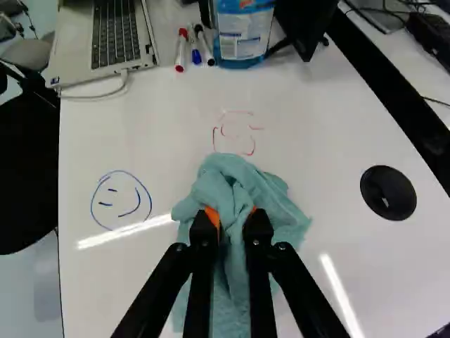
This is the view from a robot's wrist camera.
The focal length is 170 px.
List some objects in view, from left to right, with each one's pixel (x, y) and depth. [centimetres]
silver laptop: [94, 39], 36.6 cm
red marker: [183, 34], 36.5 cm
blue marker: [196, 57], 34.8 cm
black marker: [198, 29], 37.4 cm

